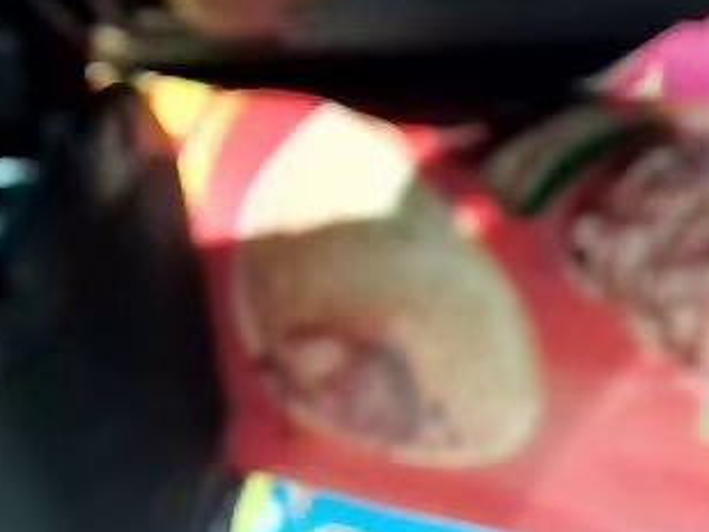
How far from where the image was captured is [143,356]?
0.239ft

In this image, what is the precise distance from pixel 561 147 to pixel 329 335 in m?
0.037

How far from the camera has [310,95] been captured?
0.074 m

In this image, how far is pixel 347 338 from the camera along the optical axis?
0.287 feet

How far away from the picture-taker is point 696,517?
7.7cm

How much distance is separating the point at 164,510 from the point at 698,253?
67 mm

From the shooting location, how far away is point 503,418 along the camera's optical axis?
8.3 cm

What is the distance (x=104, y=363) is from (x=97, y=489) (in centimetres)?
1.4

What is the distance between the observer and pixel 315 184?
88 millimetres

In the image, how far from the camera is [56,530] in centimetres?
7.4

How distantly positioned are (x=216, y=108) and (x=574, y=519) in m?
0.070

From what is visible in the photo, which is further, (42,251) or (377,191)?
(377,191)

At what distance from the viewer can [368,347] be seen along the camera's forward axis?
8.7 centimetres

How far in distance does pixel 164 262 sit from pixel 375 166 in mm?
28

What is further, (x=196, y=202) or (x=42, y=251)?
(x=196, y=202)

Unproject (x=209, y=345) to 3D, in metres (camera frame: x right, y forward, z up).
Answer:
(-0.018, 0.088, -0.010)

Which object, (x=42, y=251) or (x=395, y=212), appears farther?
(x=395, y=212)

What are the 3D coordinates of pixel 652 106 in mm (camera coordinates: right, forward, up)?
(36, 80, 19)

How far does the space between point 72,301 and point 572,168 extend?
5.6 cm

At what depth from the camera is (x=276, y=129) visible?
0.091 meters

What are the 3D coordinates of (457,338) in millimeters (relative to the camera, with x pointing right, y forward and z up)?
(13, 84, -9)
